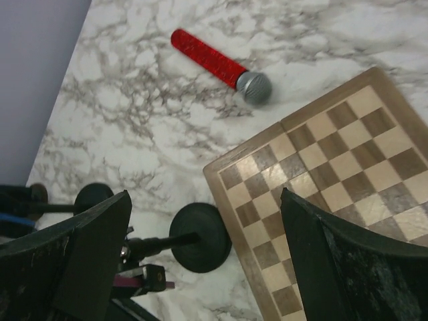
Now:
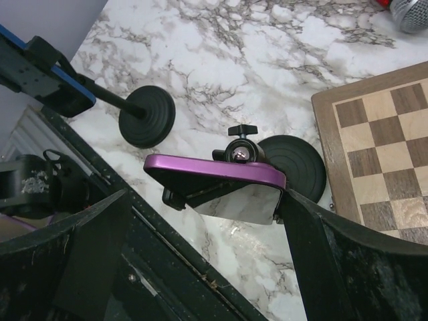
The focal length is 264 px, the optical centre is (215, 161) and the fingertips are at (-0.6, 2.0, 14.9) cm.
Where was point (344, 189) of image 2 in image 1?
[240, 239]
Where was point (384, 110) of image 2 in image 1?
[251, 169]
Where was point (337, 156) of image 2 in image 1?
[229, 213]
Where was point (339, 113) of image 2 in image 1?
[223, 178]
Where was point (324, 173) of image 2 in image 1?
[224, 228]
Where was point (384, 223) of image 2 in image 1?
[272, 259]
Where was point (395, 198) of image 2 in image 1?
[274, 237]
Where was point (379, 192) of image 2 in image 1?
[262, 235]
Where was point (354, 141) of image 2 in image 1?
[237, 198]
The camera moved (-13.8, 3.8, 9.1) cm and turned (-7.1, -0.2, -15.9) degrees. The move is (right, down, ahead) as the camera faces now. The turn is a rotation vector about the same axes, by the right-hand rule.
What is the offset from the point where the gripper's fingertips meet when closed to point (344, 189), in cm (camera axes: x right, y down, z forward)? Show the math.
Match in image 1: (240, 239)
Lens distortion: small
Without the rotation = (240, 239) rotated by (7.1, 0.2, 15.9) degrees = (223, 209)
Shift in x = 223 − 344 = -121 px
Pixels from centre = 223 − 215 = 8 px
Depth = (focal length × move right − pixels from centre × move ahead) / shift = (264 × (-13.8) − 8 × 9.1) / (-121) = (-3643.2 − 72.8) / (-121) = -3716 / (-121) = 30.7 cm
Right of the camera ≈ 15.2 cm
Down from the camera ≈ 3.2 cm
Offset = (right, down, depth) − fingertips = (15.2, 3.2, 30.7) − (-0.6, 2.0, 14.9) = (15.8, 1.2, 15.8) cm
Between the fingers? no
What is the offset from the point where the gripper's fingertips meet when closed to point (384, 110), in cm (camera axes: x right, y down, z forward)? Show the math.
Match in image 1: (251, 169)
Lens distortion: small
Without the rotation = (251, 169) rotated by (7.1, 0.2, 15.9) degrees = (253, 146)
Shift in x = 253 − 384 = -131 px
Pixels from centre = 253 − 215 = 38 px
Depth = (focal length × move right − pixels from centre × move ahead) / shift = (264 × (-13.8) − 38 × 9.1) / (-131) = (-3643.2 − 345.8) / (-131) = -3989 / (-131) = 30.5 cm
Right of the camera ≈ 19.8 cm
Down from the camera ≈ -6.1 cm
Offset = (right, down, depth) − fingertips = (19.8, -6.1, 30.5) − (-0.6, 2.0, 14.9) = (20.4, -8.1, 15.6) cm
Between the fingers? no
